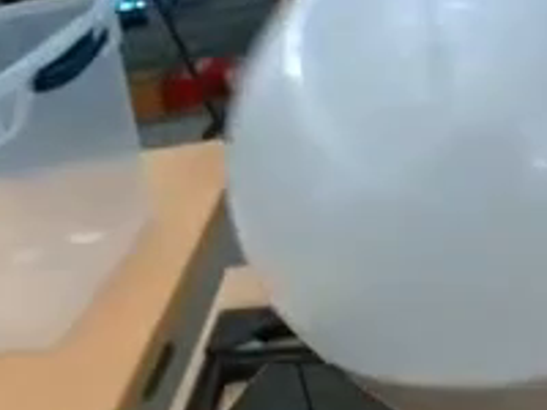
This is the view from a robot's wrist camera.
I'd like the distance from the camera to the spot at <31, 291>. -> Looks like 839 mm.
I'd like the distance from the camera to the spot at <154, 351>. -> Looks like 826 mm.
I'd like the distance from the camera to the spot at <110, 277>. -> Looks like 954 mm.
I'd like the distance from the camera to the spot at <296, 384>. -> Looks like 96 mm.
